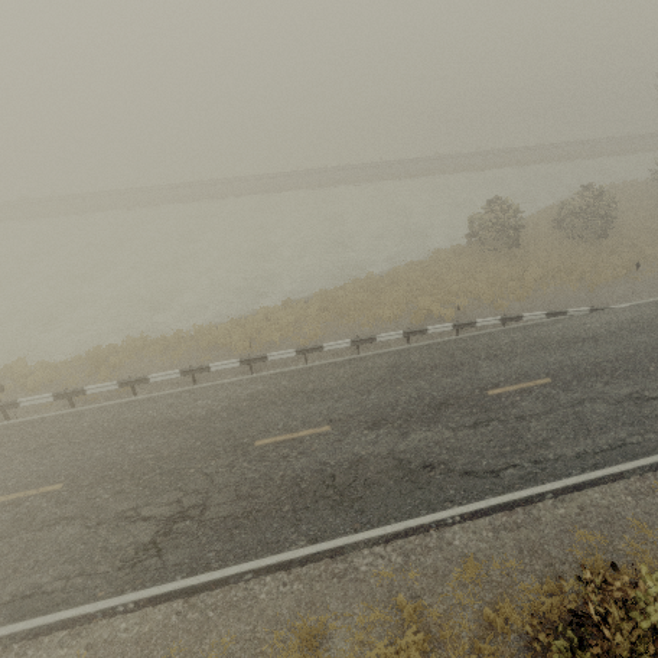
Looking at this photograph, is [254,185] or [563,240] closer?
[563,240]

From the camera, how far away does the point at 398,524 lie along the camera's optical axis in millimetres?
11594

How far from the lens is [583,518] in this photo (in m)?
11.1

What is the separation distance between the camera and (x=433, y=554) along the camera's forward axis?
11.0 metres

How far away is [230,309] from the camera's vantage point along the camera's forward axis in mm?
23467

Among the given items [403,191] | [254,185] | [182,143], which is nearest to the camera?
[403,191]

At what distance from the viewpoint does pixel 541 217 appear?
1117 inches

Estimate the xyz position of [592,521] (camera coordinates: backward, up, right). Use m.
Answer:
(-10.99, -4.55, 6.31)

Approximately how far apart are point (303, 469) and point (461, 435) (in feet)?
15.0

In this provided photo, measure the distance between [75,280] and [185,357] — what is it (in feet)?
48.0

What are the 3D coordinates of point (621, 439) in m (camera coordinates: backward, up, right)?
(-12.57, -3.07, 8.22)

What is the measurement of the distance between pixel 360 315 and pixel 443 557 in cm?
1125

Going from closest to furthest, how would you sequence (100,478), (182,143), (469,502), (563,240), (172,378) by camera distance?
(469,502), (100,478), (172,378), (563,240), (182,143)

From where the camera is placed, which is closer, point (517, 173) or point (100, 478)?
point (100, 478)

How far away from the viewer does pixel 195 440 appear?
48.9 ft

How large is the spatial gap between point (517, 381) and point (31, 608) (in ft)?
45.0

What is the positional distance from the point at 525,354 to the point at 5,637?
15562mm

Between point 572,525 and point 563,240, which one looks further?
point 563,240

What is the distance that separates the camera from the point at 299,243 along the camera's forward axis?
1218 inches

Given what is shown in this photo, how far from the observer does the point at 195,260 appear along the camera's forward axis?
3043 centimetres
